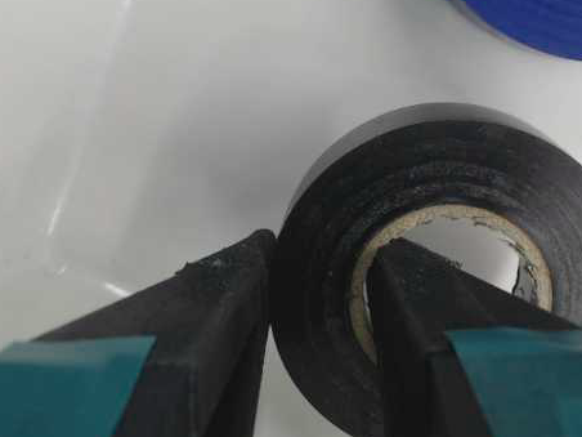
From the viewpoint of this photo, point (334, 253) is 134 millimeters away.
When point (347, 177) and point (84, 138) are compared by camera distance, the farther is point (84, 138).
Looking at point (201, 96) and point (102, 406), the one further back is point (201, 96).
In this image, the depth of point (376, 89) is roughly 182 millimeters.
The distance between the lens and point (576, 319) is 134 millimeters.
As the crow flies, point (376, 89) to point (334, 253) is 60 millimeters.
